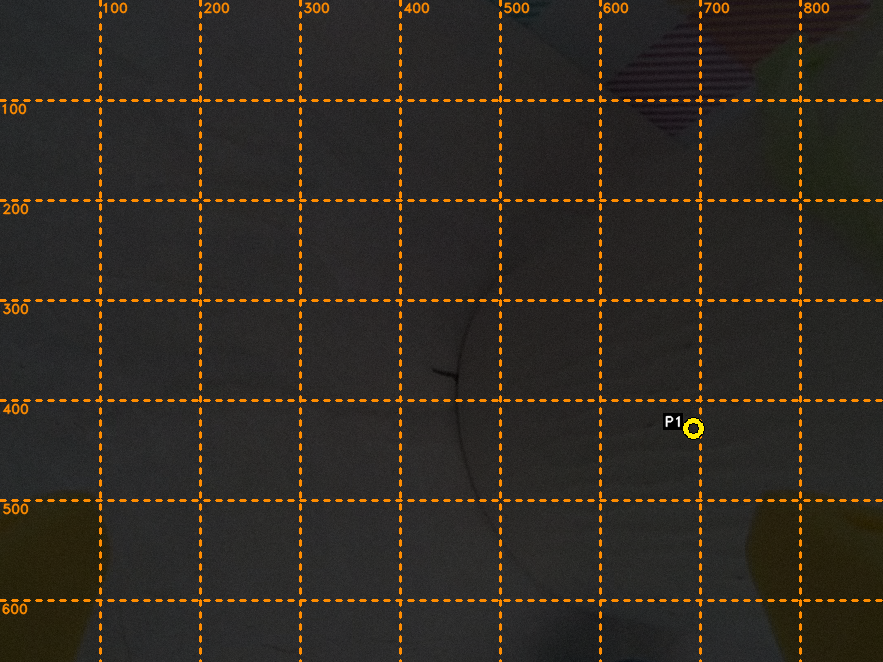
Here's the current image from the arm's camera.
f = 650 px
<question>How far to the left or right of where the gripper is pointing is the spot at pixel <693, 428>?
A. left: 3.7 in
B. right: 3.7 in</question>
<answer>B</answer>
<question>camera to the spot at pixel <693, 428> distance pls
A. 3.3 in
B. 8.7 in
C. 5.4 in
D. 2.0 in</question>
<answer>B</answer>
